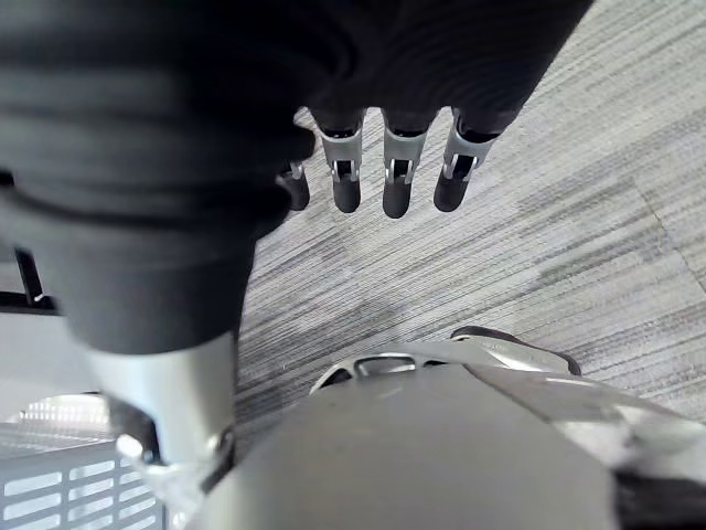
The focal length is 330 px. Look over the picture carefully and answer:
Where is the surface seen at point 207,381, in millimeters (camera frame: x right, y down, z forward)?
(-27, 21, 66)

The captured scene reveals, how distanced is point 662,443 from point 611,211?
602 mm

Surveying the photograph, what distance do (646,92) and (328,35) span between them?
74.2cm

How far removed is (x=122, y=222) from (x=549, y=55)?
0.081 meters

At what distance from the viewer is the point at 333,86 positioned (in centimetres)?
5.7

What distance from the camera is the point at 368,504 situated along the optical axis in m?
0.066

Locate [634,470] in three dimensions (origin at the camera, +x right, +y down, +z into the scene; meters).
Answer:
(0.062, 0.041, 0.070)

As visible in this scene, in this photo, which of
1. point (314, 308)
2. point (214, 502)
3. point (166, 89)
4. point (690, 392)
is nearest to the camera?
point (166, 89)

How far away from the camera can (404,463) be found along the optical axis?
76 mm

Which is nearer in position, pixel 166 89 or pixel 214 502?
pixel 166 89

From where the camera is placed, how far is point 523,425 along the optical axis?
0.087 m

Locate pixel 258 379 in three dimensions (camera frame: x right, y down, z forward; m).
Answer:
(-0.201, 0.238, 0.782)

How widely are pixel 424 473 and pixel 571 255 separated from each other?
0.607 m

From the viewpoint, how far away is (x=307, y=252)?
0.767 metres

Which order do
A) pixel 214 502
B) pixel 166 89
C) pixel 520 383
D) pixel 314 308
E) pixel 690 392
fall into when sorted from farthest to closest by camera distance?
pixel 314 308 > pixel 690 392 > pixel 520 383 > pixel 214 502 > pixel 166 89

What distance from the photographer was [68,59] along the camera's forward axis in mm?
36

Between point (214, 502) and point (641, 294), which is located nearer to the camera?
point (214, 502)

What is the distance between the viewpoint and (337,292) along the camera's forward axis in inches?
28.55

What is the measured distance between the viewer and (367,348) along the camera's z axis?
0.683m

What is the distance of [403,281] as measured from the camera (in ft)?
2.191

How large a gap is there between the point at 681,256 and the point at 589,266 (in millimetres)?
119

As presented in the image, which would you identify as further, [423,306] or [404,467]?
[423,306]

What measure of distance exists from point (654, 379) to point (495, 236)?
312 mm
